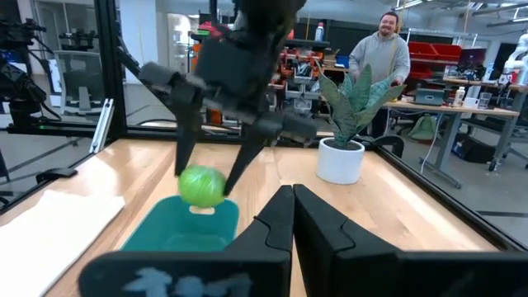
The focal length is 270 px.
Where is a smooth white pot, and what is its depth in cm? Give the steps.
Position in the image: (338, 161)
Edges: (318, 158), (361, 164)
Apparent size = √((361 - 318)² + (164 - 158)²) = 43 px
Actual size ≈ 9.0 cm
Depth = focal length × actual size / apparent size = 270 × 9.0 / 43 = 56.5 cm
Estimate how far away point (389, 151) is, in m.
0.757
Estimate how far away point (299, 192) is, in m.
0.095
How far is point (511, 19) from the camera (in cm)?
424.0
